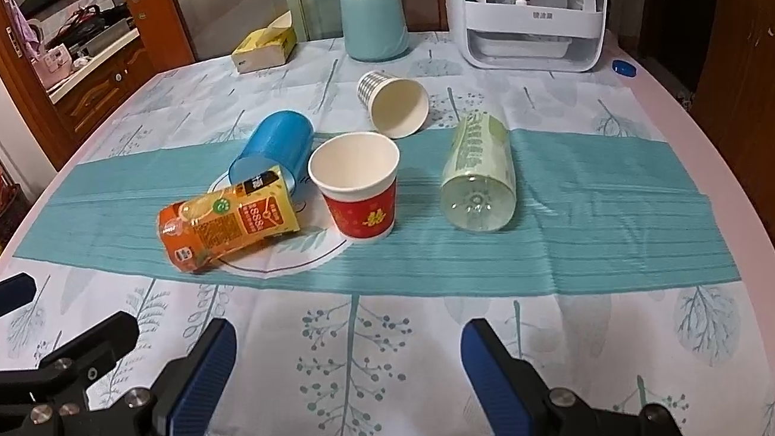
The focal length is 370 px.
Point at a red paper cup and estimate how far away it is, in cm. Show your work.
Location: (352, 168)
Edges: (348, 237), (355, 133)
Size in the image = √((355 - 348)² + (237 - 133)²) = 104 px
Actual size ≈ 8.7 cm
Distance from the camera = focal length × actual size / size in the image = 370 × 8.7 / 104 = 31.0 cm
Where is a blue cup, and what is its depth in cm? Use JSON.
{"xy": [282, 139], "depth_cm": 34.9}
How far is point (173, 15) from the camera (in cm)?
68.4
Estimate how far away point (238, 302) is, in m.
0.292
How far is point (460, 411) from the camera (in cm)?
20.7
